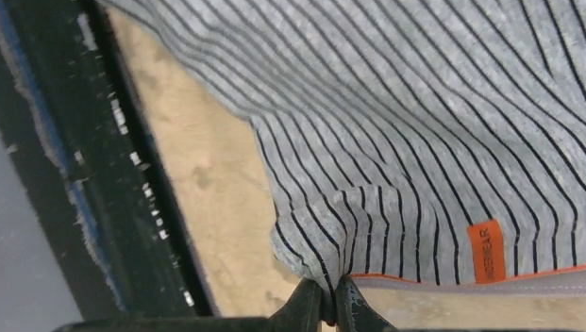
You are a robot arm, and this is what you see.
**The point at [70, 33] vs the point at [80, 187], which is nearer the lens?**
the point at [70, 33]

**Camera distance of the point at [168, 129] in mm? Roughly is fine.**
about 224 mm

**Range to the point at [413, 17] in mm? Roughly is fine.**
about 136 mm

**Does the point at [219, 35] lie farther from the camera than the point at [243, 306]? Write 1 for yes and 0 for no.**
0

